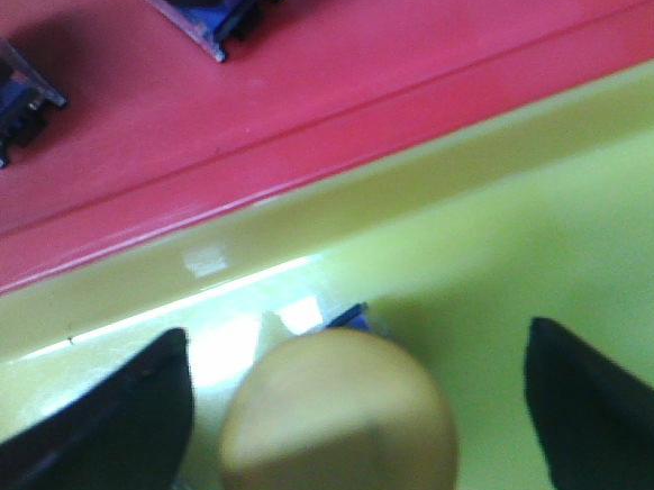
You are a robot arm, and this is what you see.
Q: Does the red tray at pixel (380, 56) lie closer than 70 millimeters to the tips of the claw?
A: no
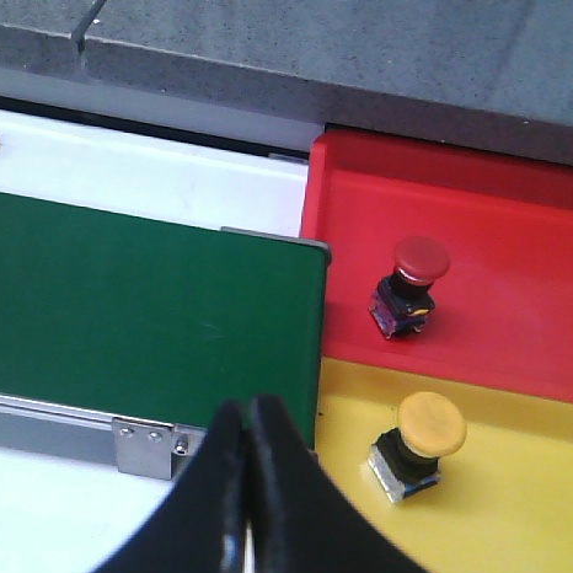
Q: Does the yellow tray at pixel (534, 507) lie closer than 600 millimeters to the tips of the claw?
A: yes
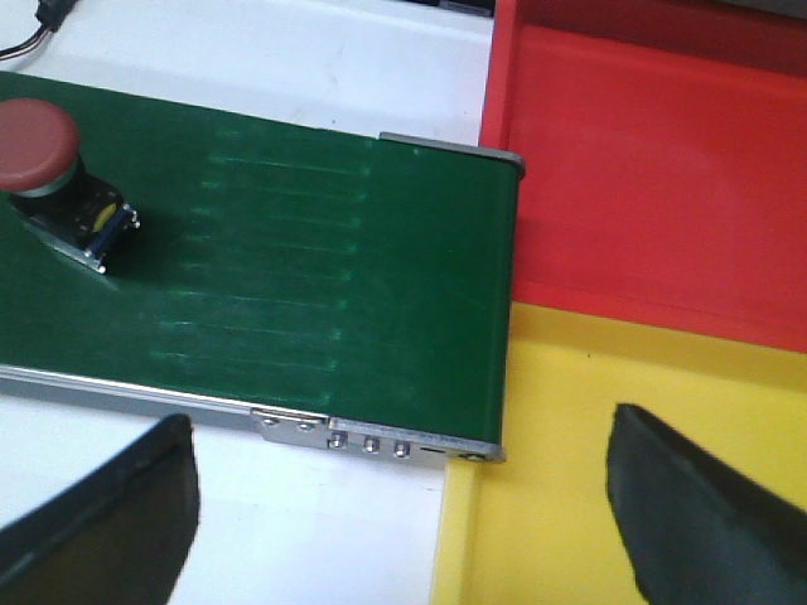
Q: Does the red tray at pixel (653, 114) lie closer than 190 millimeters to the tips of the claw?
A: no
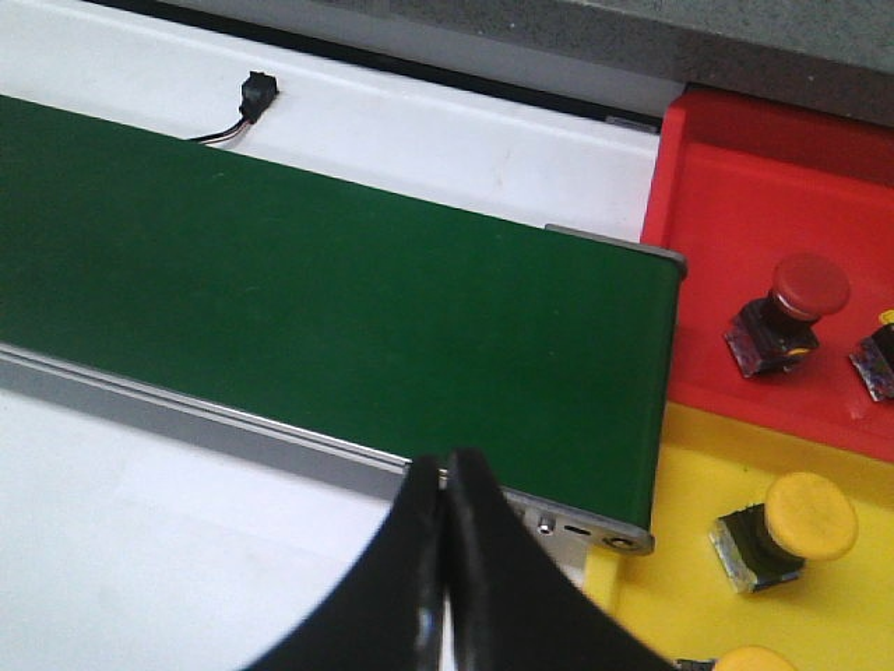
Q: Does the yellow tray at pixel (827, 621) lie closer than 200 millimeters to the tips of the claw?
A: no
